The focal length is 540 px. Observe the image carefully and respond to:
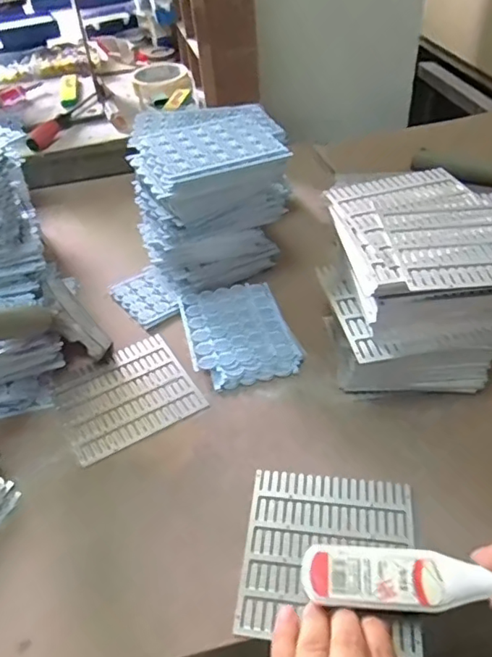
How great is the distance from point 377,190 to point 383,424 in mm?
189

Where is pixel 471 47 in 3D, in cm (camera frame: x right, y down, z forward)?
(53.7, -66.8, 130.3)

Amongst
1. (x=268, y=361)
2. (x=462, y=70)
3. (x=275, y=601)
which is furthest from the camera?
(x=462, y=70)

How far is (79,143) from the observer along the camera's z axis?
729mm

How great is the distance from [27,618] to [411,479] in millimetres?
271

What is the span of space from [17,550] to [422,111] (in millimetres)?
1603

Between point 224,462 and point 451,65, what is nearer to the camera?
point 224,462

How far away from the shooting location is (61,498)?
15.38 inches

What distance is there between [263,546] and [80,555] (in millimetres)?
123

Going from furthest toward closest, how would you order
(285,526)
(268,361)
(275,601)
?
1. (268,361)
2. (285,526)
3. (275,601)

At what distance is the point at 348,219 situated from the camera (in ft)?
1.376

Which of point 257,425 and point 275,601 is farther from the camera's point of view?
point 257,425

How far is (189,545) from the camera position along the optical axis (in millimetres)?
363

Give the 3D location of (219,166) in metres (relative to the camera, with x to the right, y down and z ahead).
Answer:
(-0.022, -0.132, 0.445)

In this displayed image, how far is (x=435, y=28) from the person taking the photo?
4.430ft

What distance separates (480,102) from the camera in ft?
4.601

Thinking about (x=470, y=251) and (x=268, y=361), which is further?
(x=268, y=361)

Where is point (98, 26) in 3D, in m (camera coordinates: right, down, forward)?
(-0.290, -0.590, 1.068)

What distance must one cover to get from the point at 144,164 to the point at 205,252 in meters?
0.107

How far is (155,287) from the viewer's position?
1.832 ft

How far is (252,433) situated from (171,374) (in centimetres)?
9.7

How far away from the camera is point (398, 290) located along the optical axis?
14.08 inches

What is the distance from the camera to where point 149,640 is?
1.045ft
